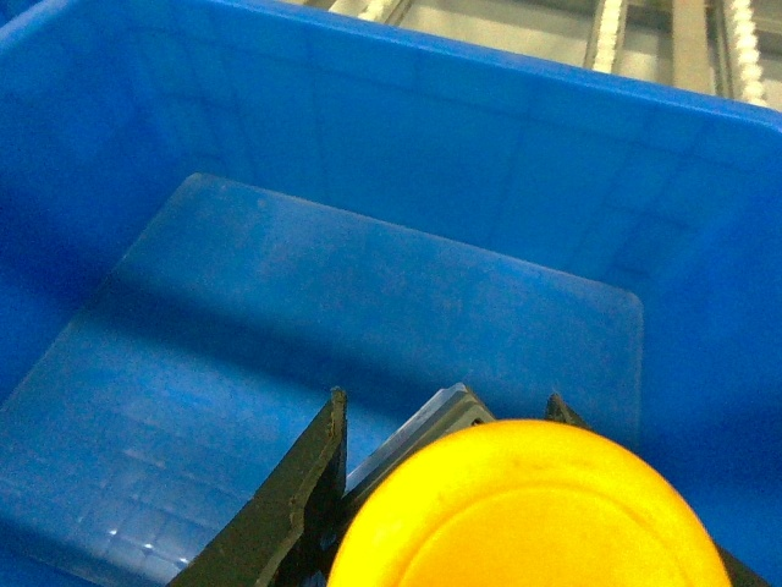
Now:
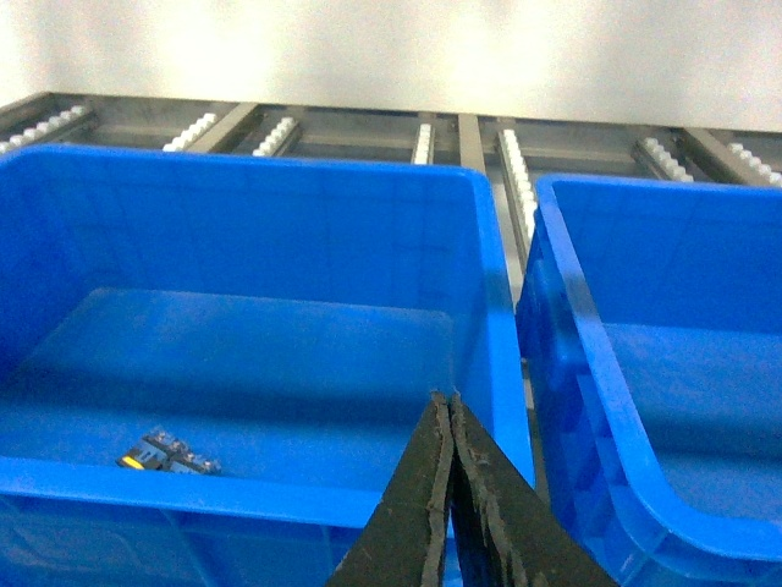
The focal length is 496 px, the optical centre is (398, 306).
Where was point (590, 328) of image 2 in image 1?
out of view
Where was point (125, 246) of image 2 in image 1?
[230, 131]
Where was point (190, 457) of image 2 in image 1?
hidden
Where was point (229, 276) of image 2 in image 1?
[358, 193]
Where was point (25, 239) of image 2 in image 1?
[106, 113]
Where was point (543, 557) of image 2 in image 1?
on the gripper
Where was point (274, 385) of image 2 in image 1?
[404, 362]
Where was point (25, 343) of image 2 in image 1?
[110, 246]
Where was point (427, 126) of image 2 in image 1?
out of view
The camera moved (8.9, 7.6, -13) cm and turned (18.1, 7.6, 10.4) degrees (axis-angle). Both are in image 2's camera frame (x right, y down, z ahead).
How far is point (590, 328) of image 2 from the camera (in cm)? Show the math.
Match in image 1: out of view, so can't triangulate
Estimated depth ≈ 27.4 cm
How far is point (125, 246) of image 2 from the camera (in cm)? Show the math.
Match in image 1: (230, 131)
Lens distortion: small
Corrected for the turn = (230, 131) rotated by (-18.1, -7.6, -10.4) degrees = (148, 328)
Parallax in y = 328 − 246 = 82 px
Pixels from centre = 328 − 306 = 22 px
Depth = (focal length × move down − pixels from centre × move ahead) / parallax = (496 × 7.6 − 22 × (-13)) / 82 = (3769.6 − (-286)) / 82 = 4055.6 / 82 = 49.5 cm
